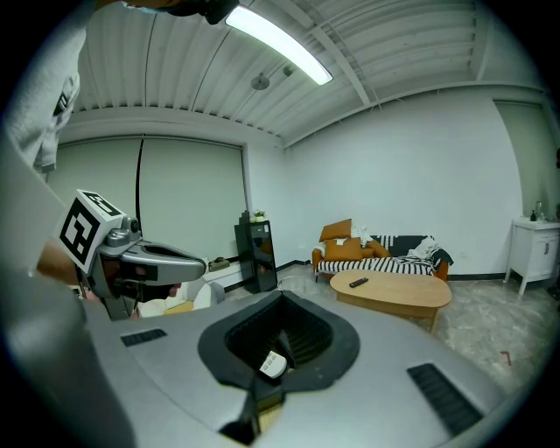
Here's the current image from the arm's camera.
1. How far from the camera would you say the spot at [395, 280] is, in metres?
0.884 m
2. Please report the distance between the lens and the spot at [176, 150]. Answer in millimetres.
1613 mm
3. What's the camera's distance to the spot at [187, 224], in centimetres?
177.8 cm
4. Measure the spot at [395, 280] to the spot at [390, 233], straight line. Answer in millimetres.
1072 mm
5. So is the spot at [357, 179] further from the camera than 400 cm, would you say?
No
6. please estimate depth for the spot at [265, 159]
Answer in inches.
99.2 in
